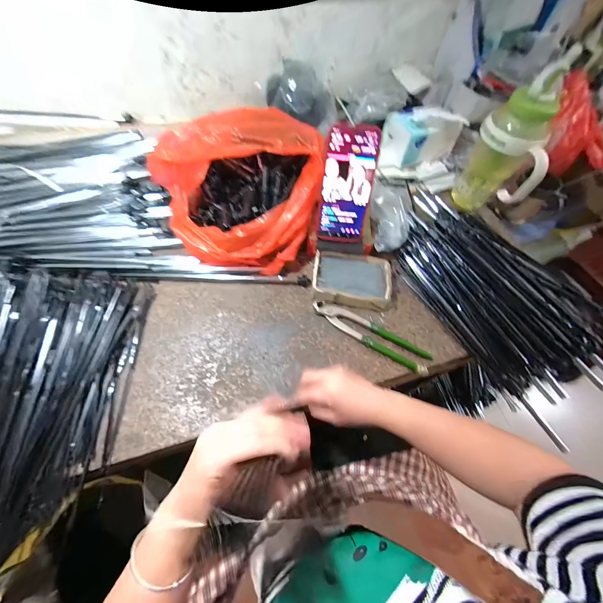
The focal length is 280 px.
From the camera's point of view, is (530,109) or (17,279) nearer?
(17,279)

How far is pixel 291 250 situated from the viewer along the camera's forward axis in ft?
1.558

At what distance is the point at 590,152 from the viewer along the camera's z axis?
24.83 inches

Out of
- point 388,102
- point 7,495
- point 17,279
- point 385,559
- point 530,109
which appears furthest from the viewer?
point 388,102

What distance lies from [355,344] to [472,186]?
0.466 metres

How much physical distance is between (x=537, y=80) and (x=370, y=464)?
2.197 feet

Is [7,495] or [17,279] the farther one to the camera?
[17,279]

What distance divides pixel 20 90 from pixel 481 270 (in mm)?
922

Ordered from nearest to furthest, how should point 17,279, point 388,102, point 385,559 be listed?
point 385,559 < point 17,279 < point 388,102

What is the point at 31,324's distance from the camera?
0.370 m

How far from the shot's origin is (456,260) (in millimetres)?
488

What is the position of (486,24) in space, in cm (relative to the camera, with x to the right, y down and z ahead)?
(41.5, -62.0, 62.7)

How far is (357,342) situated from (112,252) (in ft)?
1.445

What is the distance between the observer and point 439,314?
1.590ft

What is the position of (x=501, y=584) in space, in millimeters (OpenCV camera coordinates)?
(133, 188, 186)

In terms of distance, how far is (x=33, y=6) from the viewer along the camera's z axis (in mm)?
494

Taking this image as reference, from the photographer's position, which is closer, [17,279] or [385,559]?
[385,559]

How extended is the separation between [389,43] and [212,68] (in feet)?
1.306

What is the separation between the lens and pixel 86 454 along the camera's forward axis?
0.349 m

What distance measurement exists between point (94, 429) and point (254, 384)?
21.0 cm

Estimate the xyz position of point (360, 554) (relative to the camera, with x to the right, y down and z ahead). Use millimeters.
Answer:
(47, 202, 223)

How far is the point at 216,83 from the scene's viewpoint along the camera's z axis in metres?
0.590

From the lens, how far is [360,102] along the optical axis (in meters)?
0.606
